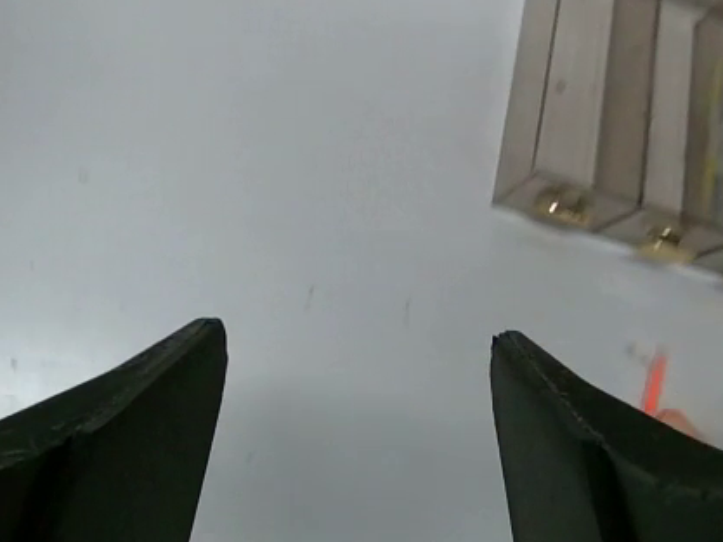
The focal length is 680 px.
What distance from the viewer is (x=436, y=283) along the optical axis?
0.455 meters

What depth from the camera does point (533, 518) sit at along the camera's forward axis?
0.105 meters

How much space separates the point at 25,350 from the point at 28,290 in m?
0.034

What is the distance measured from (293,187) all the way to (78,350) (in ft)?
0.532

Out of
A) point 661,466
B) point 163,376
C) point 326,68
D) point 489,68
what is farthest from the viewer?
point 489,68

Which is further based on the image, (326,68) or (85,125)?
(326,68)

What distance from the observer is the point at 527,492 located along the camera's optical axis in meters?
0.109

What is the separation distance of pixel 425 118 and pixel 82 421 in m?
0.418

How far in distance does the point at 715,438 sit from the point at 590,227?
178 mm

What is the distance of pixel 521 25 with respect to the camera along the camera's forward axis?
20.38 inches

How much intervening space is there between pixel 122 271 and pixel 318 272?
118mm

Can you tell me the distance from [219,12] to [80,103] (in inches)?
4.35

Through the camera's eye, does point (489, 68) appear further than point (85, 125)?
Yes

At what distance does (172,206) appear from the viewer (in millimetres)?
422

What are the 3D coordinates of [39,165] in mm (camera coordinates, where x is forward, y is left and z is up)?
(407, 191, 63)

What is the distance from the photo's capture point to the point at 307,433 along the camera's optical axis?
41.3cm

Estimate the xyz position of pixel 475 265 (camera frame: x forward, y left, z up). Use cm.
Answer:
(46.5, -7.8, 0.4)

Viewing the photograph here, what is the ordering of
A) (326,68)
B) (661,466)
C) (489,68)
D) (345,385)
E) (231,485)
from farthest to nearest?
(489,68) > (326,68) > (345,385) > (231,485) > (661,466)

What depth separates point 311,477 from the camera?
407 mm

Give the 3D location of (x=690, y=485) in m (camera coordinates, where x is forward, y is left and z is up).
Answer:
(0.062, -0.030, -0.020)

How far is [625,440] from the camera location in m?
0.083

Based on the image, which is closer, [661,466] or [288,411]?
[661,466]

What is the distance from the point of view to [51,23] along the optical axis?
0.427 meters
